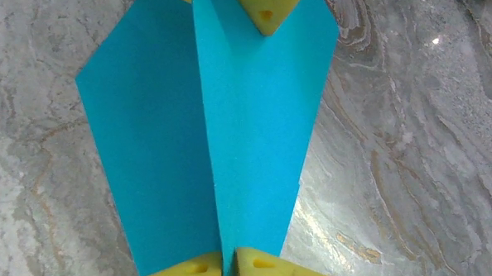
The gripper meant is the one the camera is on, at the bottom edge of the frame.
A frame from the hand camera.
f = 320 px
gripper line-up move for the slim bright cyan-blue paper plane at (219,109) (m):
left 0.003, up 0.043
